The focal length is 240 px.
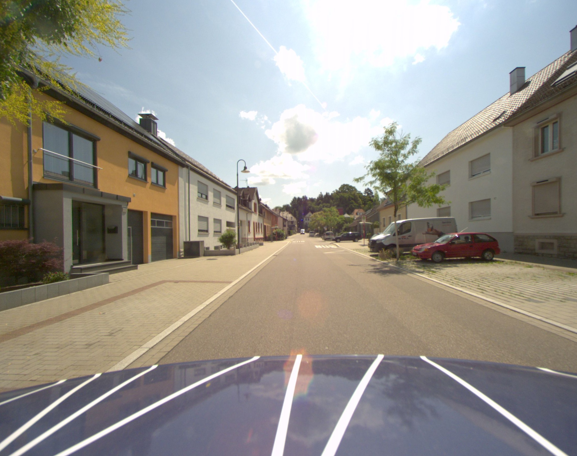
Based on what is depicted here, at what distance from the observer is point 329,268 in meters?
11.0

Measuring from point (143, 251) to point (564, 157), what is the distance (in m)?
21.0

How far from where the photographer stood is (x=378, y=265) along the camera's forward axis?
12052 mm

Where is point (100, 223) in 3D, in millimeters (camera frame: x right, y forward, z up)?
(-7820, 10462, 174)

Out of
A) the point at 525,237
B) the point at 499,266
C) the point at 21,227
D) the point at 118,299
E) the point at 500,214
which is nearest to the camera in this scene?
the point at 118,299

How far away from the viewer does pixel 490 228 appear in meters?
14.2

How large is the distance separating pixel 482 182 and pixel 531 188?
3402mm

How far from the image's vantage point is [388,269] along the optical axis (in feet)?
35.3

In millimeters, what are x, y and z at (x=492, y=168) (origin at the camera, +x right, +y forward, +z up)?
(12501, 14216, 3637)

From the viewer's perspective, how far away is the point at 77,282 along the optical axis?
24.5 ft

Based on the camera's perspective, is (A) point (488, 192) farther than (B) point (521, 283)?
Yes

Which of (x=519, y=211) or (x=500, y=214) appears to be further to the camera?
(x=500, y=214)

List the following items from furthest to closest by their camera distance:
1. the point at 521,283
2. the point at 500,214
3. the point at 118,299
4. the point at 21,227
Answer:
the point at 500,214 > the point at 21,227 > the point at 521,283 > the point at 118,299

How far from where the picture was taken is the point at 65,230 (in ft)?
26.8

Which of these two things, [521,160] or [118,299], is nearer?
[118,299]

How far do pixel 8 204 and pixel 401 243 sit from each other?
16.6 metres

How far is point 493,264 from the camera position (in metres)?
10.8

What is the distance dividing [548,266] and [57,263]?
1845 cm

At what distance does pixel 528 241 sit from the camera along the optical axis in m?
11.8

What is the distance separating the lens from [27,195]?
26.2 ft

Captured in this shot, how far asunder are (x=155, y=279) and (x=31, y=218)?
13.4 feet

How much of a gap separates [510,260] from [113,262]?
1857cm

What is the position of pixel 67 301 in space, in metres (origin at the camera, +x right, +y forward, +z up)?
(-5.43, 6.18, -1.83)
